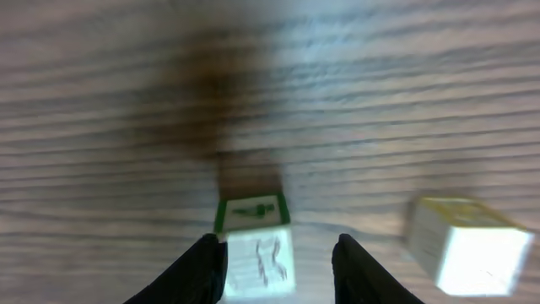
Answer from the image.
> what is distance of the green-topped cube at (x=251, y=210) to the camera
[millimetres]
About 114 millimetres.
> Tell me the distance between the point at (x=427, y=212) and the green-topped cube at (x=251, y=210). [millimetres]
About 81 millimetres.
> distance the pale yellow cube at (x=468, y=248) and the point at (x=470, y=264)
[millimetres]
About 8 millimetres.
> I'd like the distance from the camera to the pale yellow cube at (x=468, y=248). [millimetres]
About 107 millimetres.
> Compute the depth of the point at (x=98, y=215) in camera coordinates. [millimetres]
About 125 millimetres.
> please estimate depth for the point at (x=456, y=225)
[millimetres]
About 109 millimetres.
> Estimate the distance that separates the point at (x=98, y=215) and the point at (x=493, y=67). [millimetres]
About 187 millimetres.
